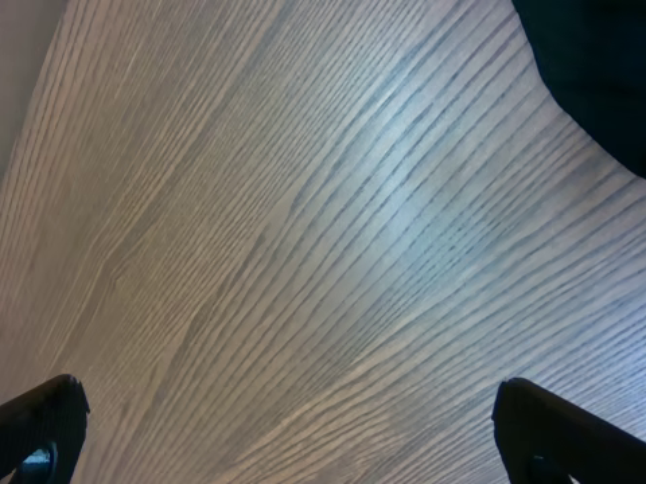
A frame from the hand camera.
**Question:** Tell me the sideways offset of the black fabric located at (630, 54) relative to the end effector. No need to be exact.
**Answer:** right 17 centimeters

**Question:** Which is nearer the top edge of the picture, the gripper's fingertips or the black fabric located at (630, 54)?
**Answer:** the black fabric located at (630, 54)

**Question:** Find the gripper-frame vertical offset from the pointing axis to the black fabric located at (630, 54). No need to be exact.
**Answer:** up 7 centimeters

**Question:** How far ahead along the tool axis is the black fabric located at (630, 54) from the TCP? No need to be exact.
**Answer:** approx. 17 centimeters

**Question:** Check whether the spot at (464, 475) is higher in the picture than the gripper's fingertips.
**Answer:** no

